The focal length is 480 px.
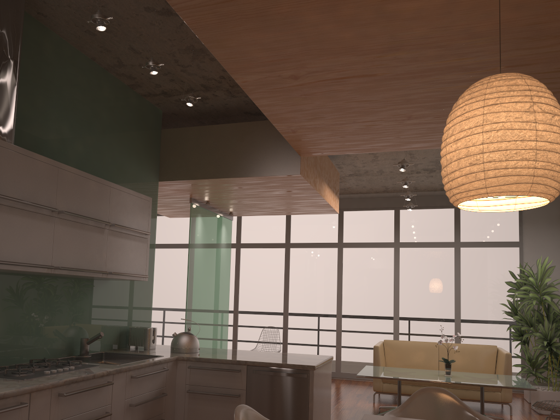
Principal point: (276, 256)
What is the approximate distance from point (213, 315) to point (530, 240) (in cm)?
541

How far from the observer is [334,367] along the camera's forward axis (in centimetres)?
879

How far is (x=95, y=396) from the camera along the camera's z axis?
311cm

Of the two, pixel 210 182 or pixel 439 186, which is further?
pixel 439 186

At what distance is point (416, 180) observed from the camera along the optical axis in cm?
783

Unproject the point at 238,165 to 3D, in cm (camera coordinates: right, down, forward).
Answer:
(-38, -92, 490)

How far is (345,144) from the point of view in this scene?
14.0 ft

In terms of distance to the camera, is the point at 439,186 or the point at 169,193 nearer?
the point at 169,193

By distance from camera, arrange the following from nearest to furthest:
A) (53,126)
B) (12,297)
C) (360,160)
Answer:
(12,297) → (53,126) → (360,160)

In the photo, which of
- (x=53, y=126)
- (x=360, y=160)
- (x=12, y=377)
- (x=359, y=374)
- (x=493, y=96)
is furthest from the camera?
(x=360, y=160)

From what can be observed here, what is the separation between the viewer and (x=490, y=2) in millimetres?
2220

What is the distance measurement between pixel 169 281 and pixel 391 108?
24.1 ft

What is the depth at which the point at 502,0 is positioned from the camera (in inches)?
86.8

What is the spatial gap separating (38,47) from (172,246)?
660 cm

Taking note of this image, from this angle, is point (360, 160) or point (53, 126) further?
point (360, 160)

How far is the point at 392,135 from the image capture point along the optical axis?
159 inches

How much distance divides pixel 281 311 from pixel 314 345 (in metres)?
0.88

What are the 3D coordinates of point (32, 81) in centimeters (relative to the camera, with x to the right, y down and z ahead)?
(-177, -128, 351)

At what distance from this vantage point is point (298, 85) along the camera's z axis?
3.13 m

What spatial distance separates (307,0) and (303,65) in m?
0.63

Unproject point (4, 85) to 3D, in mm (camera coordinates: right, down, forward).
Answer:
(-1650, -1038, 2926)

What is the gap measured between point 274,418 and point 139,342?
1.53 metres

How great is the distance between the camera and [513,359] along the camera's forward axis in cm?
794
